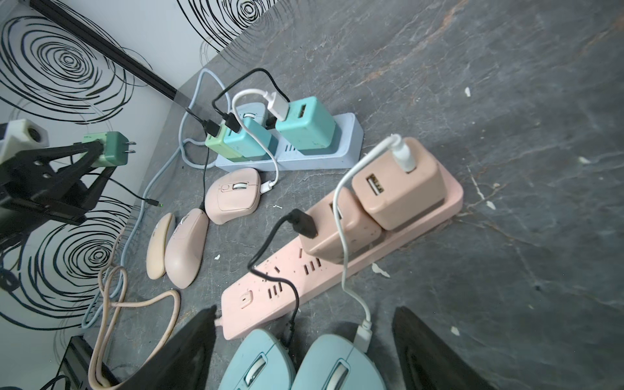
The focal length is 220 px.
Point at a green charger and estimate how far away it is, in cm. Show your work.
Location: (113, 149)
Opposite edges: (106, 132), (111, 166)
Size in the image = √((111 - 106)² + (166 - 132)²) = 34 px
Actual size ≈ 4.5 cm
Distance from the camera = focal length · actual size / size in the image = 220 · 4.5 / 34 = 29.1 cm
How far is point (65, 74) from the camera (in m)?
0.59
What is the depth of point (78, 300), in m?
0.56
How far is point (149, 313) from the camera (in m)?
0.36
